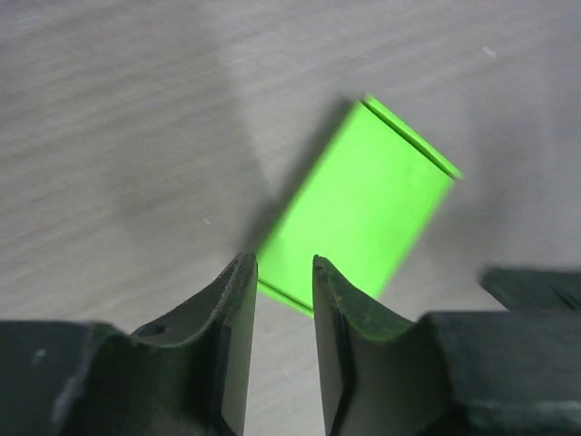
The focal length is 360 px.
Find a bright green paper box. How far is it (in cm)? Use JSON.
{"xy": [368, 197], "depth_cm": 21.2}
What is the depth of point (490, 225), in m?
0.27
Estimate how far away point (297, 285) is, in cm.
21.4
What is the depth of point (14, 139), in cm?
18.4
